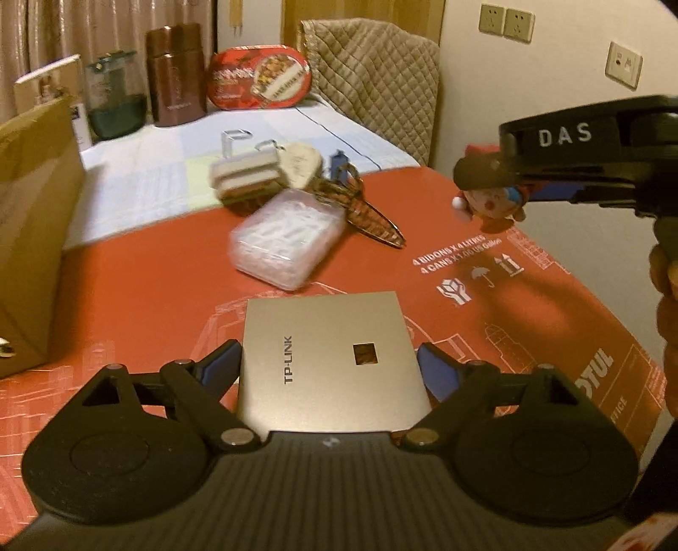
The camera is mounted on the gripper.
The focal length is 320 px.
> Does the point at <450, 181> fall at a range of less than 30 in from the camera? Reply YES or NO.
YES.
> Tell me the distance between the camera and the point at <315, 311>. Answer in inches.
5.7
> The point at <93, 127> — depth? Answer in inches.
16.7
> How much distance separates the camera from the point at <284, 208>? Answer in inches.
9.7
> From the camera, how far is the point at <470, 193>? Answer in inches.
6.6
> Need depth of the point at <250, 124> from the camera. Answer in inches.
19.0
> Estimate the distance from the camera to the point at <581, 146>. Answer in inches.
2.7
